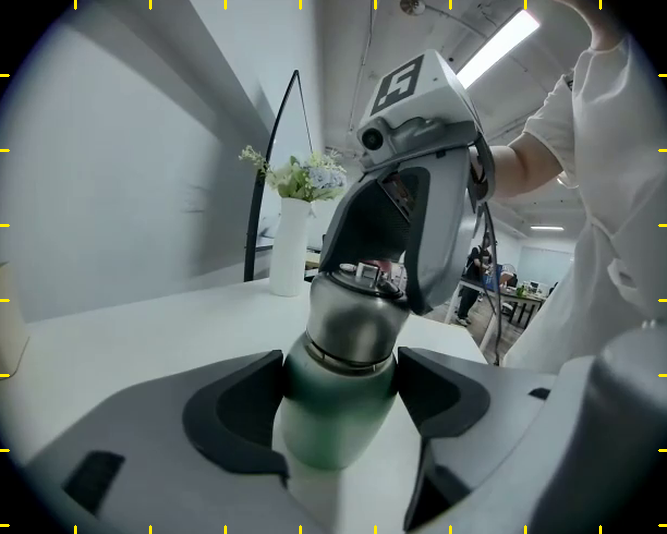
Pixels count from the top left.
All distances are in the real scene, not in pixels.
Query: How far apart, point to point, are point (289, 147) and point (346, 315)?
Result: 104.5 cm
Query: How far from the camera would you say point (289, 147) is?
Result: 80.5 cm
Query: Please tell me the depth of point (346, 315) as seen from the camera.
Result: 8.0 cm
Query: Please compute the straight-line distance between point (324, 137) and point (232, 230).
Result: 357.9 cm
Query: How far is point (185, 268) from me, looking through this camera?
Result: 61.4 cm
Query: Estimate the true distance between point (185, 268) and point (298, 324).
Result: 70.1 cm
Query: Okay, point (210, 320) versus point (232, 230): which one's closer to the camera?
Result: point (210, 320)
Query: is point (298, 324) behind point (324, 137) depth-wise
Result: no
